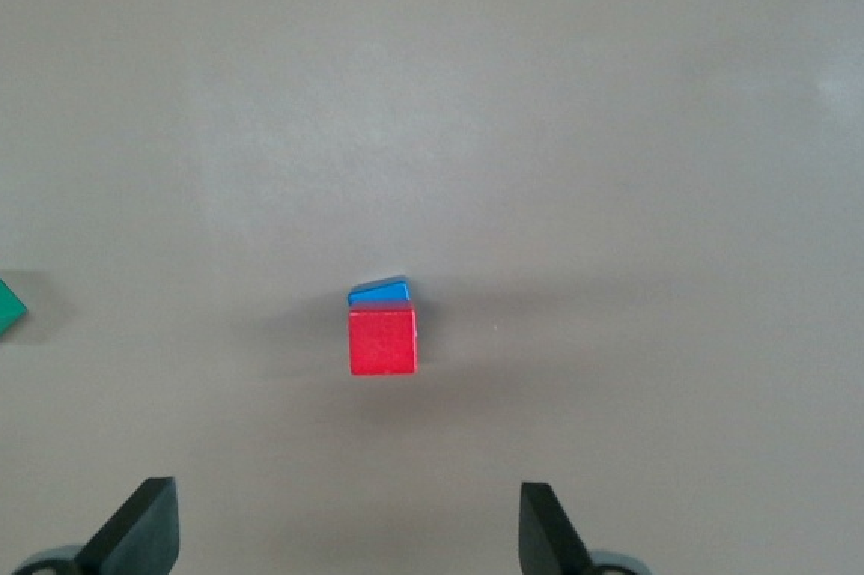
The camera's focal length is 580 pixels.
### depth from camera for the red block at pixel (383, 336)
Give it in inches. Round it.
About 17 inches

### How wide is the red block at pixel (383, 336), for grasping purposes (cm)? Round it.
About 5 centimetres

